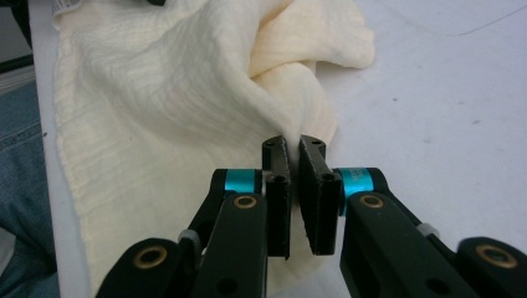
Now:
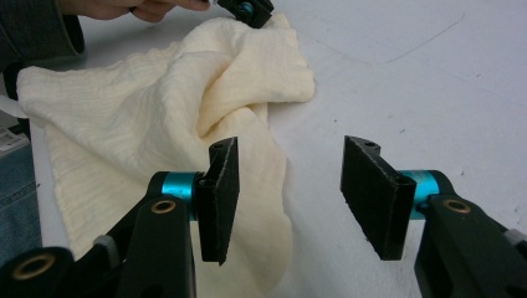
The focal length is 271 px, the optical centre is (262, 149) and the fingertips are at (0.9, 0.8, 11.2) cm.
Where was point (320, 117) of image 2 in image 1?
[377, 93]
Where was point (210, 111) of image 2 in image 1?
[258, 59]
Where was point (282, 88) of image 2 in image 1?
[344, 46]
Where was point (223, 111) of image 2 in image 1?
[273, 62]
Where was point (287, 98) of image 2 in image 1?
[346, 60]
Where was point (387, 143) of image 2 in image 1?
[455, 135]
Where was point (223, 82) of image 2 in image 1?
[278, 25]
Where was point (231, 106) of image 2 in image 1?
[285, 58]
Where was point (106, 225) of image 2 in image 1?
[114, 185]
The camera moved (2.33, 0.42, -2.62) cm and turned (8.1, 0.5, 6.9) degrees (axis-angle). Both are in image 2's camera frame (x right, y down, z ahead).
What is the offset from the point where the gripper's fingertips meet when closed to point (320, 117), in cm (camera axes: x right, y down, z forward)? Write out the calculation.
Same point in image 1: (377, 93)
Lens distortion: small
Corrected for the turn = (377, 93) rotated by (-8.1, -0.5, -6.9) degrees = (367, 119)
Shift in x = 367 - 320 = 47 px
Pixels from centre = 367 - 262 = 105 px
Depth = (focal length · move right - pixels from centre · move ahead) / shift = (271 · 2.33 - 105 · (-2.62)) / 47 = (631.43 - (-275.1)) / 47 = 906.53 / 47 = 19.3 cm
Right of the camera = (x - centre x) · depth / focal length = (320 - 262) · 19.3 / 271 = 4.1 cm
Down from the camera = (y - centre y) · depth / focal length = (117 - 149) · 19.3 / 271 = -2.3 cm
Offset = (right, down, depth) - fingertips = (4.1, -2.3, 19.3) - (0.9, 0.8, 11.2) = (3.2, -3.1, 8.1) cm
Between the fingers? no
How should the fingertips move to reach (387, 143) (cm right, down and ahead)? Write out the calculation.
Same point in image 1: (455, 135)
Lens distortion: small
Corrected for the turn = (455, 135) rotated by (-8.1, -0.5, -6.9) degrees = (450, 150)
Shift in x = 450 - 387 = 63 px
Pixels from centre = 450 - 262 = 188 px
Depth = (focal length · move right - pixels from centre · move ahead) / shift = (271 · 2.33 - 188 · (-2.62)) / 63 = (631.43 - (-492.56)) / 63 = 1123.99 / 63 = 17.8 cm
Right of the camera = (x - centre x) · depth / focal length = (387 - 262) · 17.8 / 271 = 8.2 cm
Down from the camera = (y - centre y) · depth / focal length = (143 - 149) · 17.8 / 271 = -0.4 cm
Offset = (right, down, depth) - fingertips = (8.2, -0.4, 17.8) - (0.9, 0.8, 11.2) = (7.3, -1.2, 6.6) cm
Between the fingers? no
